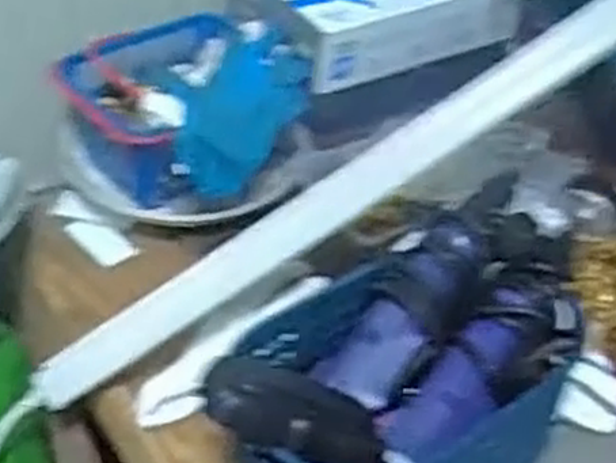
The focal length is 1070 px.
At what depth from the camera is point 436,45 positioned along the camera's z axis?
93.4cm

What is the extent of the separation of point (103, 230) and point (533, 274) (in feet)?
1.14

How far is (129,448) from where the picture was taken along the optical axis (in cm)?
71.3

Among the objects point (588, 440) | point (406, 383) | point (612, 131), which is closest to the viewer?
point (406, 383)

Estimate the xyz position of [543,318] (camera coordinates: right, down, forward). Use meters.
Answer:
(0.144, 0.053, 0.665)

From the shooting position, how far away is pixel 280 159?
89.3cm

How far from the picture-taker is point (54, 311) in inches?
31.42

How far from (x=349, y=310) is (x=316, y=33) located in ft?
0.95

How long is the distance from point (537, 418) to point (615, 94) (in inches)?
14.45

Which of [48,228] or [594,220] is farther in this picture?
[48,228]

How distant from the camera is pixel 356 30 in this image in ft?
2.85

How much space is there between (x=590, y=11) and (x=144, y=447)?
1.326ft

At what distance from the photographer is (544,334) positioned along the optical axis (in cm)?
66.0

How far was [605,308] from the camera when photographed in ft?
2.51

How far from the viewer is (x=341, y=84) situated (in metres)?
0.88

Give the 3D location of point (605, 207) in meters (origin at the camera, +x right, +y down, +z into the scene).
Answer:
(0.197, -0.016, 0.723)

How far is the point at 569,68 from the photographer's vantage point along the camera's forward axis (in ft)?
2.33

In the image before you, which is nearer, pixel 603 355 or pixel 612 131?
pixel 603 355

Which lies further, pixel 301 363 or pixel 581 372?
pixel 581 372

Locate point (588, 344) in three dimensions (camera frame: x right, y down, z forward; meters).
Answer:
(0.194, 0.078, 0.757)

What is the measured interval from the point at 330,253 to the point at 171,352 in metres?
0.14

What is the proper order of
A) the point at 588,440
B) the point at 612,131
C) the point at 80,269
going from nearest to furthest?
the point at 588,440, the point at 80,269, the point at 612,131

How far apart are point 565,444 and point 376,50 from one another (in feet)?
1.17
